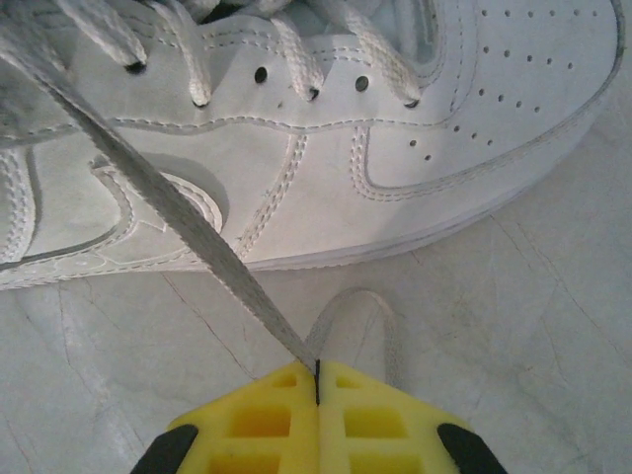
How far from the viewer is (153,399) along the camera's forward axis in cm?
15.3

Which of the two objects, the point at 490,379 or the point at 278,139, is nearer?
the point at 278,139

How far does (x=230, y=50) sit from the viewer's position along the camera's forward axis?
0.082 metres

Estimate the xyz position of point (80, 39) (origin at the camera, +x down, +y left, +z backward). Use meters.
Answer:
(-0.034, 0.040, -0.066)

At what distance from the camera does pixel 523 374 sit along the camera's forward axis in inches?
6.19

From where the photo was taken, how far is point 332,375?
8.3 centimetres

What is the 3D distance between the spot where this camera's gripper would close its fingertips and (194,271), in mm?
83

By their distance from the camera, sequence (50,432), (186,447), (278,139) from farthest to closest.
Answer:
(50,432) → (278,139) → (186,447)

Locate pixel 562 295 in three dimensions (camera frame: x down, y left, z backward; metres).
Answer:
(0.024, -0.105, -0.160)

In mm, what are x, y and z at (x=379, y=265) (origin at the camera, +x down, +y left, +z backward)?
(11, -28, -158)

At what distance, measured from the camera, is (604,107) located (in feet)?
0.547

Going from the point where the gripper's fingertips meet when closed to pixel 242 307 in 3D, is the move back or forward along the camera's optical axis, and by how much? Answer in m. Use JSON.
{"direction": "forward", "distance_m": 0.063}

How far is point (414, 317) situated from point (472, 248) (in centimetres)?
3.8

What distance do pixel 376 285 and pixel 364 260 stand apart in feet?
0.041

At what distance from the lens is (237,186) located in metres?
0.102

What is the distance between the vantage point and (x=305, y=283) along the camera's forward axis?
15.8 centimetres

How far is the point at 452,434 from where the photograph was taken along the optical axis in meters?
0.061

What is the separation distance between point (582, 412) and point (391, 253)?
102mm

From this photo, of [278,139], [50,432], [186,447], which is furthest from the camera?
[50,432]

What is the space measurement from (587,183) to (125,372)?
0.207 m

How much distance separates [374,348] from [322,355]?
0.021m

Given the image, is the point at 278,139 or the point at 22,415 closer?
the point at 278,139

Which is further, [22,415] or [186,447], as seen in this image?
[22,415]

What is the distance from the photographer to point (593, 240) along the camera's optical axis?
0.162 meters

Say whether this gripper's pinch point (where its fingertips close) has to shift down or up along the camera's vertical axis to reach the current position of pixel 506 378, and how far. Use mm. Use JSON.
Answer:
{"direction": "down", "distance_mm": 22}

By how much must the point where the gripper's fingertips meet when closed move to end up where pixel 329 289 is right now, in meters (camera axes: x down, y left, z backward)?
(-0.014, -0.006, -0.065)
